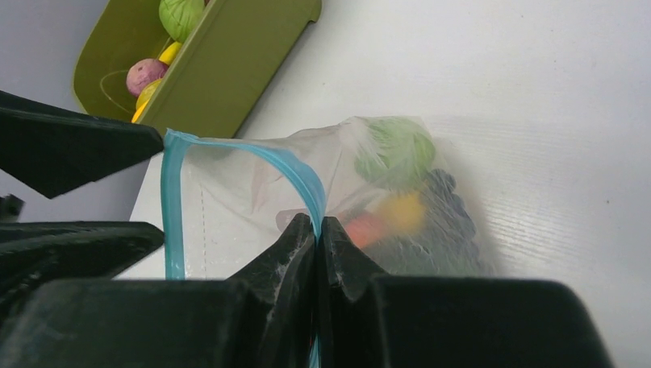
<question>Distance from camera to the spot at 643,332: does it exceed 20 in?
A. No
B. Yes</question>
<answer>A</answer>
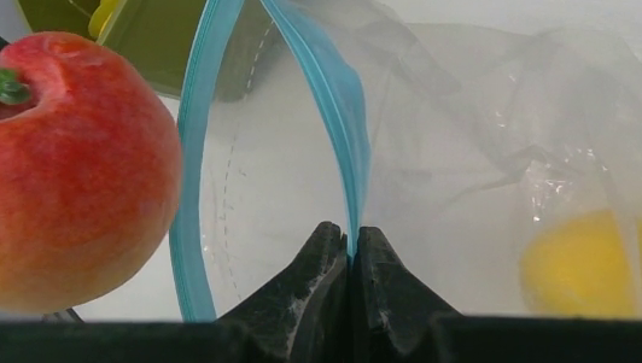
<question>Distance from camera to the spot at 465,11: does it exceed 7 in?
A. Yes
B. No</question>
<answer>A</answer>
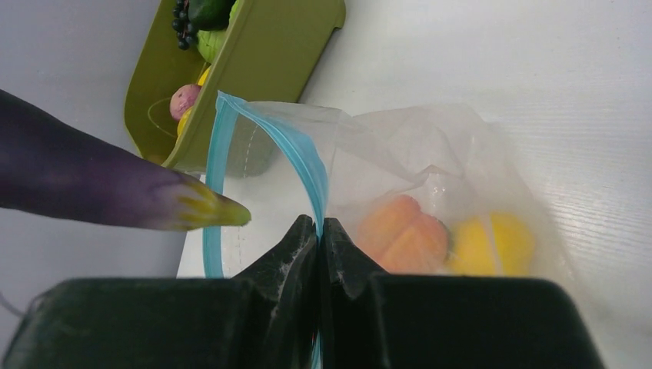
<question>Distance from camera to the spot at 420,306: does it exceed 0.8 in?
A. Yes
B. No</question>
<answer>A</answer>
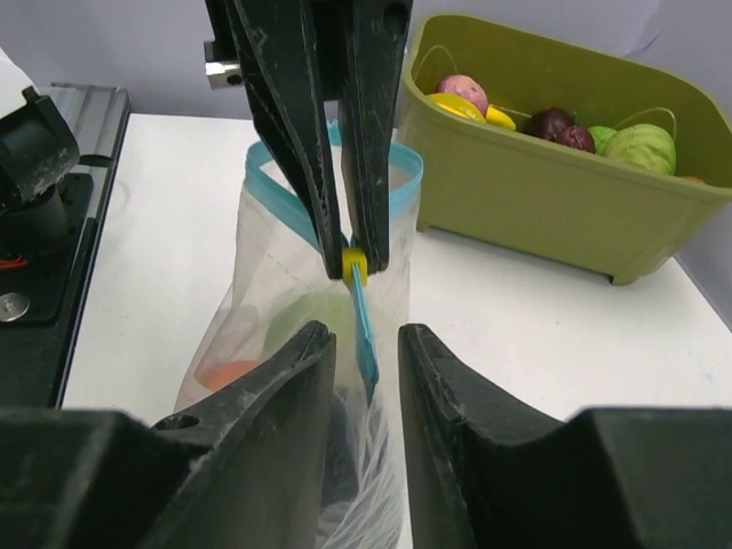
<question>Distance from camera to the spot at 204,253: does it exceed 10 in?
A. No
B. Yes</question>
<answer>B</answer>
